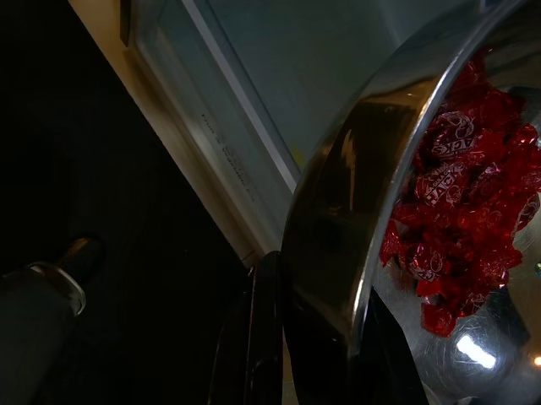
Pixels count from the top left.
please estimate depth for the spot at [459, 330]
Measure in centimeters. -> Approximately 16.8 centimeters.
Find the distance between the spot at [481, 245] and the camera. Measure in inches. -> Approximately 5.8 inches.
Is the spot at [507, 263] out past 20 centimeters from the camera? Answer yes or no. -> no
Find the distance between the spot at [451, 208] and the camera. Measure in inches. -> The spot at [451, 208] sits about 5.6 inches away.
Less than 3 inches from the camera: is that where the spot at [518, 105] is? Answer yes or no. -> no
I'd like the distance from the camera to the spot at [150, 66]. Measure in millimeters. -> I'd say 637 millimeters.
